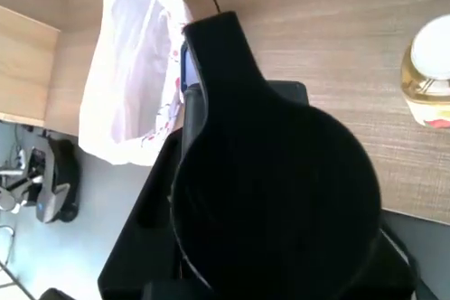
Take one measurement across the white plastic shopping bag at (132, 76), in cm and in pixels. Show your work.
Real size ≈ 17.5 cm
Opposite edges: (90, 72), (179, 81)
Size in the image = √((179 − 90)² + (81 − 72)²) = 89 px
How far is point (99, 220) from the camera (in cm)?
197.0
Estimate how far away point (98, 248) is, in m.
1.931
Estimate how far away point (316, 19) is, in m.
0.453
